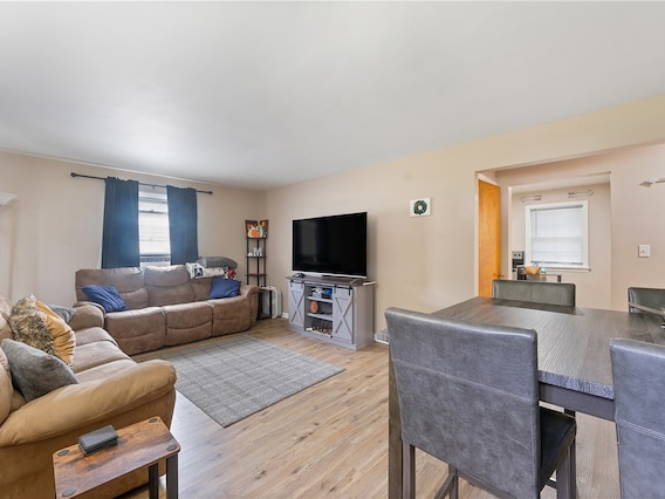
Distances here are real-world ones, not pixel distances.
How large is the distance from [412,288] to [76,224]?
14.6ft

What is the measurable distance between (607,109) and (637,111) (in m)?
0.18

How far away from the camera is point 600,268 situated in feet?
15.6

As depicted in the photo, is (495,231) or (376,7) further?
(495,231)

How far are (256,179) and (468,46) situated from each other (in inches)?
148

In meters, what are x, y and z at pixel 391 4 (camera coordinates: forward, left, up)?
(1.36, -0.27, 1.12)

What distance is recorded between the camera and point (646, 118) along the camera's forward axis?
2307 mm

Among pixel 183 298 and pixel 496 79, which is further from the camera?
pixel 183 298

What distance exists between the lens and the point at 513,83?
2.07 m

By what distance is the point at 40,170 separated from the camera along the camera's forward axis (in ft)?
11.6

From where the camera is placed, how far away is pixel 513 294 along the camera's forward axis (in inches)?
82.7

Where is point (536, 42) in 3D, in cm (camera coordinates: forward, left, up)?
(165, -111, 113)

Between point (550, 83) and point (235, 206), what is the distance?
477 cm

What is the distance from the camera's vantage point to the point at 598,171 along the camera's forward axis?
328cm

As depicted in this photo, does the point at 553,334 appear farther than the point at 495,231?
No

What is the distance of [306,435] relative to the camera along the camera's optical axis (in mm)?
2021

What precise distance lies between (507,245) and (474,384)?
375 centimetres

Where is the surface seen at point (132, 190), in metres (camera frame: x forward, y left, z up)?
(4.18, 2.89, 0.85)

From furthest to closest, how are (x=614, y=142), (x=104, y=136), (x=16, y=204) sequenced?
(x=16, y=204), (x=104, y=136), (x=614, y=142)

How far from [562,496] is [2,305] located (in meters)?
3.55

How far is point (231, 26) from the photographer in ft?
4.84

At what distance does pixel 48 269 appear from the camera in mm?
3590

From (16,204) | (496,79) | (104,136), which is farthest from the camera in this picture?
(16,204)
